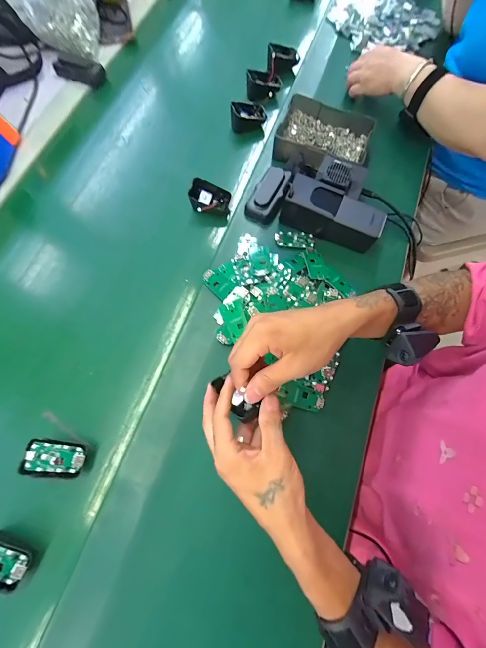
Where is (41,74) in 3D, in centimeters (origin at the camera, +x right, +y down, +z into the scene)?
(-43.7, -54.0, 62.0)

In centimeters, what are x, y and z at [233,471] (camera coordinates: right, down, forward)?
(-0.9, 13.2, 25.4)

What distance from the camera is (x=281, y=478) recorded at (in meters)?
0.249

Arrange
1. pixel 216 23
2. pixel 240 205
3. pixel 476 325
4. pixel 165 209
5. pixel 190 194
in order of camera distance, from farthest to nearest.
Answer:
pixel 216 23, pixel 165 209, pixel 240 205, pixel 190 194, pixel 476 325

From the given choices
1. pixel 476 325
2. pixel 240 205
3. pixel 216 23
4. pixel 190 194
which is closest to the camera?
pixel 476 325

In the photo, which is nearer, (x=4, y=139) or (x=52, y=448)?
(x=52, y=448)

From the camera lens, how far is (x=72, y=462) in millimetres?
359

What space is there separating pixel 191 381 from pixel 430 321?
31.4 centimetres

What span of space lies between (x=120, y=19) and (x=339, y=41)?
0.583 meters

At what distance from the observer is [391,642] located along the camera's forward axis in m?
0.239

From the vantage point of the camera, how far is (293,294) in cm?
42.1

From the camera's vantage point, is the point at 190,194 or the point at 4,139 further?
the point at 4,139

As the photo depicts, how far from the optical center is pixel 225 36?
2.894 feet

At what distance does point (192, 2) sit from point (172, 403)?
1.133 m

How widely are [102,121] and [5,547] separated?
74.1 centimetres

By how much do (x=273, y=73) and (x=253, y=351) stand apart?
63.3 cm

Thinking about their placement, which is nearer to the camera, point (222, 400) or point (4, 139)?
point (222, 400)

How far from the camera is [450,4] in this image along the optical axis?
66.1 cm

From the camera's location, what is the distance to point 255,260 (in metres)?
0.449

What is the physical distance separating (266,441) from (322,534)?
106mm

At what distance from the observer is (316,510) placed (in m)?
0.363

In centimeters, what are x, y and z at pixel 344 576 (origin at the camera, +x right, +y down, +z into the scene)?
(9.0, 22.5, 25.5)

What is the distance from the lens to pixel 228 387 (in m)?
0.285
